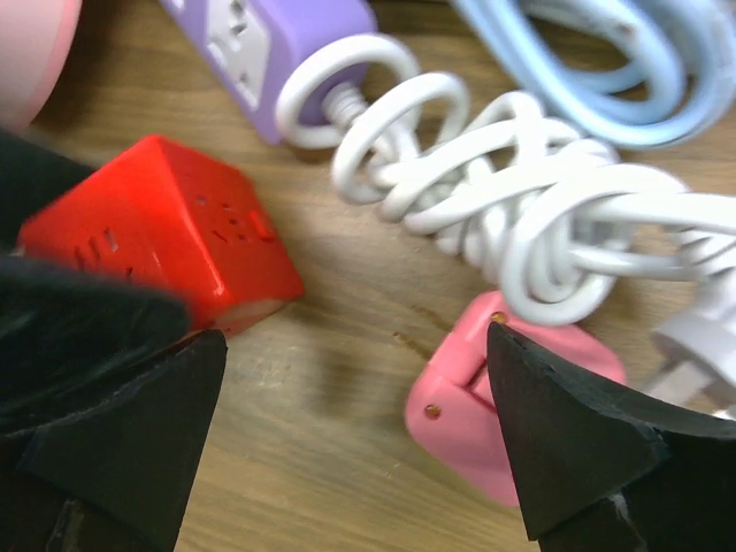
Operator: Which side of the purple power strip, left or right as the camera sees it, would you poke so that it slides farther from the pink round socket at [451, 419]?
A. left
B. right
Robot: B
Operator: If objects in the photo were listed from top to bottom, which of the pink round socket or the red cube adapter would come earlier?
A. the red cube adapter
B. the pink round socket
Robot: A
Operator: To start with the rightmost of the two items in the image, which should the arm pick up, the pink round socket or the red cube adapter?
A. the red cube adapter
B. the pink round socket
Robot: B
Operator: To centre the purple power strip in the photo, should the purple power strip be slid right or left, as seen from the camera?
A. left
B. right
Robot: B
